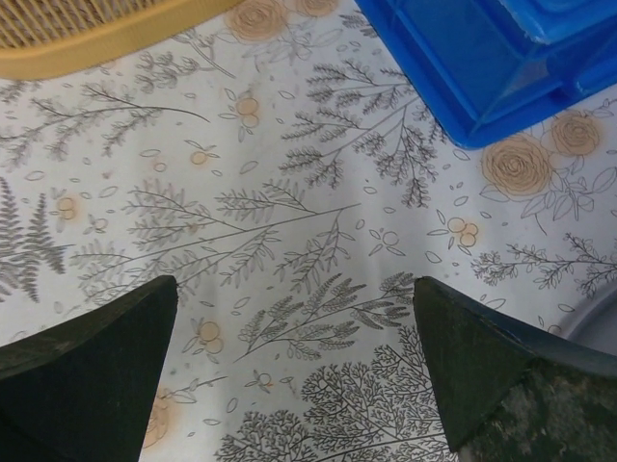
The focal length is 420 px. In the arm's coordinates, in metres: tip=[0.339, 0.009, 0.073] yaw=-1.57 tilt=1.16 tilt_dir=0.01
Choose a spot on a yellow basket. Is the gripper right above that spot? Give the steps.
Yellow basket: pixel (20, 38)
Spot straight below the gripper: (299, 309)
Gap right in the image ≈ -0.160 m
Gap up in the image ≈ 0.153 m
Image right, in the arm's axes = (cos(yaw), sin(yaw)) = (cos(-1.57), sin(-1.57)) = (0.001, -1.000)
Image up, in the arm's axes = (-sin(yaw), cos(yaw)) = (1.000, 0.001)
Move = gap right · image right + gap up · image up = -0.160 · (0.001, -1.000) + 0.153 · (1.000, 0.001) = (0.153, 0.160) m
Goal = tip + move = (0.339, 0.009) + (0.153, 0.160) = (0.492, 0.169) m
Distance to move = √(0.153² + 0.160²) = 0.221 m
Lined up (within 0.02 m)? 0.221 ≥ 0.02, so no
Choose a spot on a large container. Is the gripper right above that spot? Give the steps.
Large container: pixel (503, 60)
Spot straight below the gripper: (299, 309)
Gap right in the image ≈ 0.093 m
Gap up in the image ≈ 0.101 m
Image right, in the arm's axes = (cos(yaw), sin(yaw)) = (cos(-1.57), sin(-1.57)) = (0.001, -1.000)
Image up, in the arm's axes = (-sin(yaw), cos(yaw)) = (1.000, 0.001)
Move = gap right · image right + gap up · image up = 0.093 · (0.001, -1.000) + 0.101 · (1.000, 0.001) = (0.101, -0.093) m
Goal = tip + move = (0.339, 0.009) + (0.101, -0.093) = (0.440, -0.084) m
Distance to move = √(0.101² + (-0.093)²) = 0.137 m
Lined up (within 0.02 m)? 0.137 ≥ 0.02, so no
